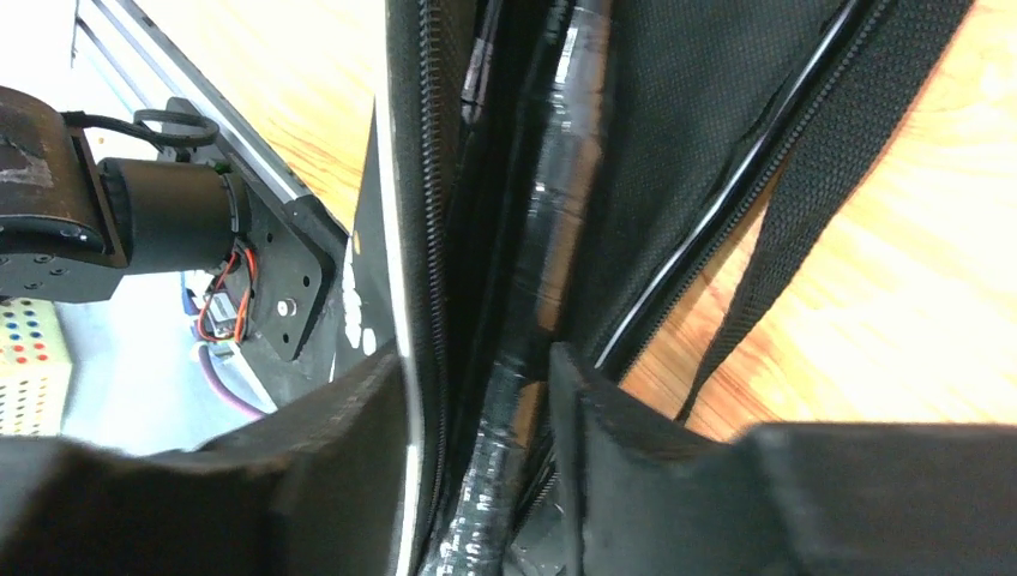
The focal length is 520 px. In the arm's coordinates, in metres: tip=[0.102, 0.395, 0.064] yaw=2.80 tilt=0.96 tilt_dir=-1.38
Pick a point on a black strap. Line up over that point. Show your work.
Black strap: at (853, 125)
Spot straight below the gripper: (495, 344)
Offset right in the image ≈ 0.085 m
Offset up in the image ≈ 0.060 m
Image right, in the arm's axes = (cos(yaw), sin(yaw)) = (cos(2.80), sin(2.80)) = (-0.942, 0.335)
Image up, in the arm's axes = (-sin(yaw), cos(yaw)) = (-0.335, -0.942)
Move = offset right × image right + offset up × image up = 0.085 × (-0.942, 0.335) + 0.060 × (-0.335, -0.942) = (-0.100, -0.028) m
Target = tip + move = (0.102, 0.395) + (-0.100, -0.028) = (0.002, 0.367) m
Distance to move = √((-0.100)² + (-0.028)²) = 0.104 m
Lined up before moving (within 0.02 m)? 0.104 ≥ 0.02, so no
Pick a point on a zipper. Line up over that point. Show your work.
Zipper: at (644, 321)
Spot straight below the gripper: (495, 344)
Offset right in the image ≈ 0.032 m
Offset up in the image ≈ 0.005 m
Image right, in the arm's axes = (cos(yaw), sin(yaw)) = (cos(2.80), sin(2.80)) = (-0.942, 0.335)
Image up, in the arm's axes = (-sin(yaw), cos(yaw)) = (-0.335, -0.942)
Move = offset right × image right + offset up × image up = 0.032 × (-0.942, 0.335) + 0.005 × (-0.335, -0.942) = (-0.032, 0.006) m
Target = tip + move = (0.102, 0.395) + (-0.032, 0.006) = (0.070, 0.401) m
Distance to move = √((-0.032)² + 0.006²) = 0.033 m
Lined up before moving (within 0.02 m)? 0.033 ≥ 0.02, so no
